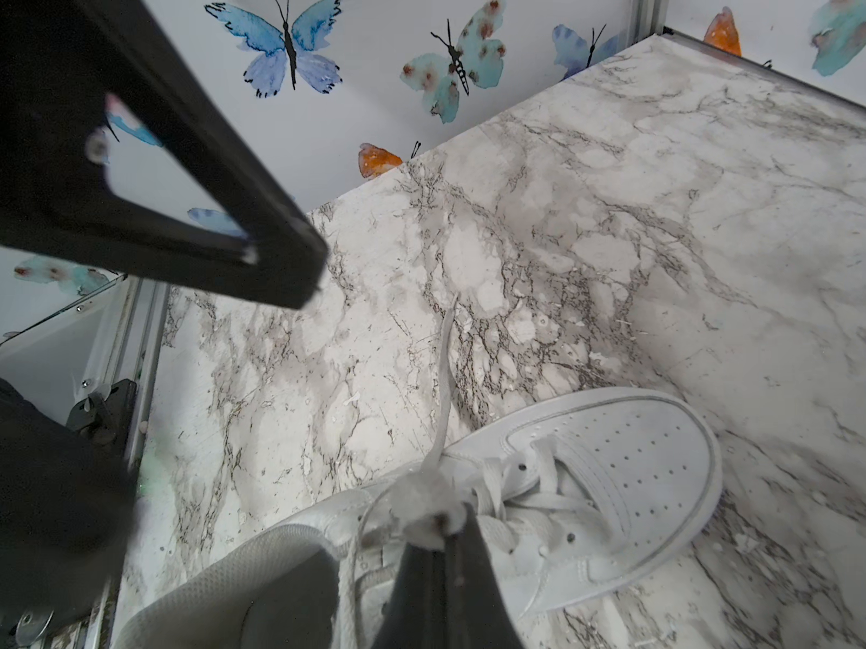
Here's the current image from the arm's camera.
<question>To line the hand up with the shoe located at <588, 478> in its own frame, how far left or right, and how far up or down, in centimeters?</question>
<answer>7.0 centimeters to the right, 4.6 centimeters down</answer>
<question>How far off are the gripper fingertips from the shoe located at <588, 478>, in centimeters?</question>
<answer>10.1 centimeters</answer>
